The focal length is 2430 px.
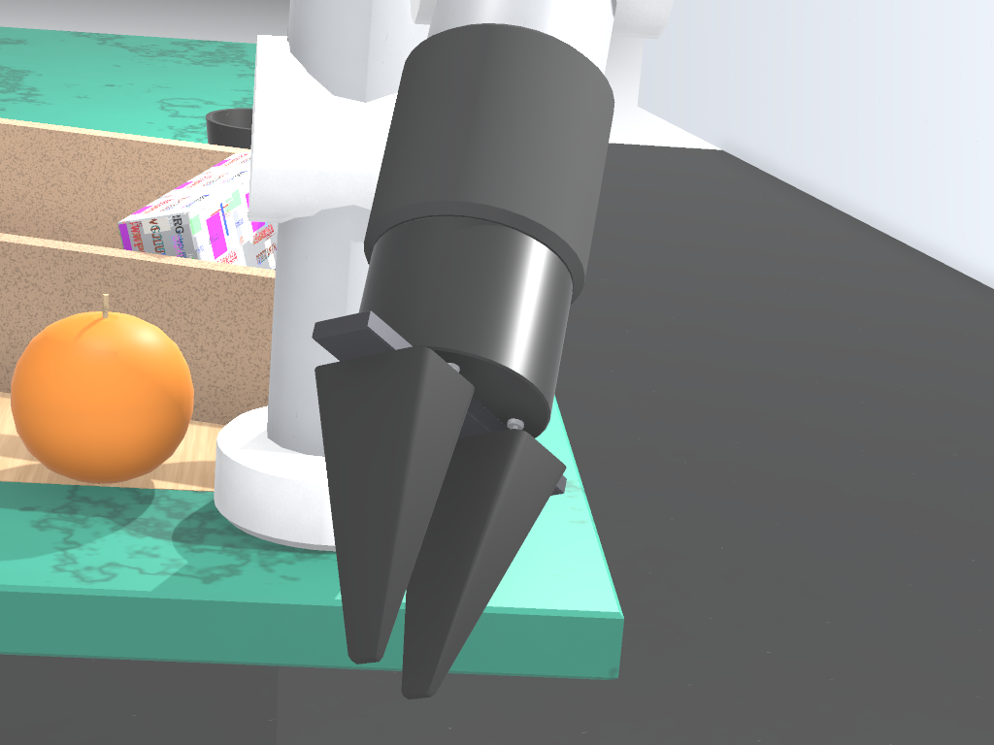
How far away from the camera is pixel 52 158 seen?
139.8cm

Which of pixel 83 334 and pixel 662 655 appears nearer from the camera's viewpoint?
pixel 83 334

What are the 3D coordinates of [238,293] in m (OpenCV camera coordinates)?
(-0.120, -0.037, 1.129)

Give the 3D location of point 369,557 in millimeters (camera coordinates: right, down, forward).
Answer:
(-35, 51, 673)

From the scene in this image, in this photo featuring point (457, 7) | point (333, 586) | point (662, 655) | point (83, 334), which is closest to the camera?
point (457, 7)

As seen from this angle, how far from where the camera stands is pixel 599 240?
4.797m

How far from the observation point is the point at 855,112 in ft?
16.896

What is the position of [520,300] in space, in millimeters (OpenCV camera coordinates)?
(7, -21, 707)

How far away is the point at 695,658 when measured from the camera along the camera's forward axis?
112.58 inches

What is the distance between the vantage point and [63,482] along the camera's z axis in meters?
1.058

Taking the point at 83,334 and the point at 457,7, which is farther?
the point at 83,334

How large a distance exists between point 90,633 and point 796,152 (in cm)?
456.6

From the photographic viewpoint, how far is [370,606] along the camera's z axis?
0.669 metres

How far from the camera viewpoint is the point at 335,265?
0.987m

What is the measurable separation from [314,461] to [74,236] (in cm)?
45.2

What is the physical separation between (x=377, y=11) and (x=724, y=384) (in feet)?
9.876

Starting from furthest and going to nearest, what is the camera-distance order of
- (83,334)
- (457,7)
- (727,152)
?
(727,152), (83,334), (457,7)

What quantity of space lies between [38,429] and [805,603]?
6.953ft

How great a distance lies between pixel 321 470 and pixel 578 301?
336.2 cm

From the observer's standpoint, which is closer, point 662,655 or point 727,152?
point 662,655

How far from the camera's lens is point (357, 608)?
67.1 centimetres

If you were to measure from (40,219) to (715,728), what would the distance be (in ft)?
4.755

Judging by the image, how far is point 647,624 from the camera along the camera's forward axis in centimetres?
294.7
